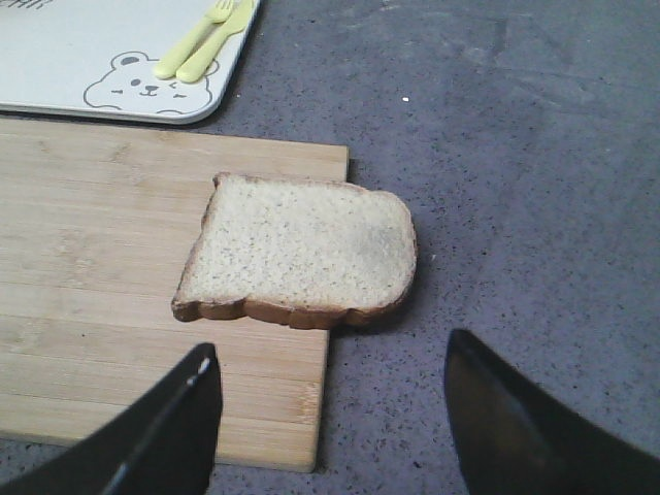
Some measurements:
The Euclidean distance from the gripper fingertips to the bread is 19.5 centimeters.
